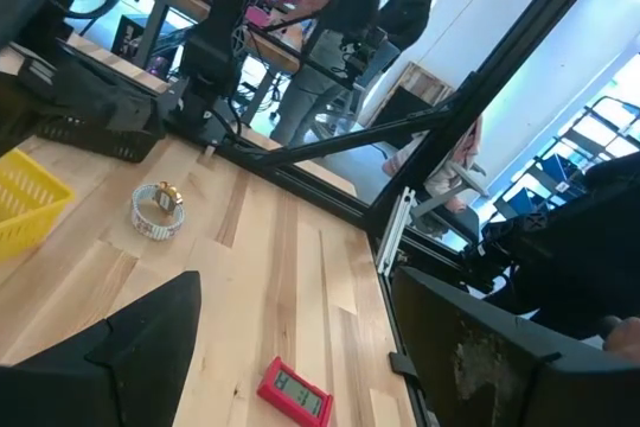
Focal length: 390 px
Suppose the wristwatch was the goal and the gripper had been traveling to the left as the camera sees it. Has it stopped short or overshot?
stopped short
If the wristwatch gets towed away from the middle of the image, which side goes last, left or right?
right
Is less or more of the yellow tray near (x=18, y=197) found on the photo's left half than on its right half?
more
